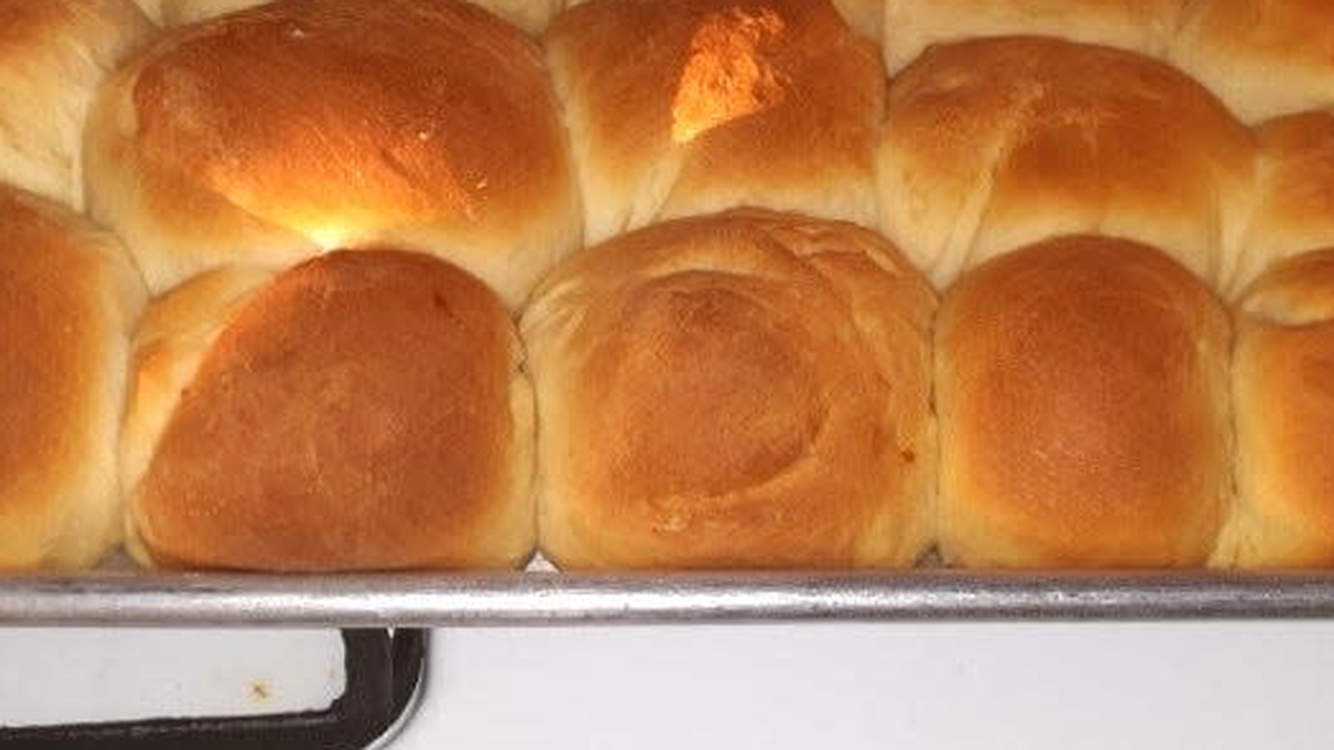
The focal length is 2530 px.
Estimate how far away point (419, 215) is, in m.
0.474
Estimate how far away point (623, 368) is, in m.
0.459
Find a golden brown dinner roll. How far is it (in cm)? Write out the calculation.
Location: (337, 139)
Opposite edges: (87, 139), (562, 139)
Size in pixels = 562 - 87 = 475 px
Physical size ≈ 9.0 cm
Distance from the camera = focal length × physical size / size in pixels = 2530 × 9.0 / 475 = 47.9 cm
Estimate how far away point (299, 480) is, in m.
0.444
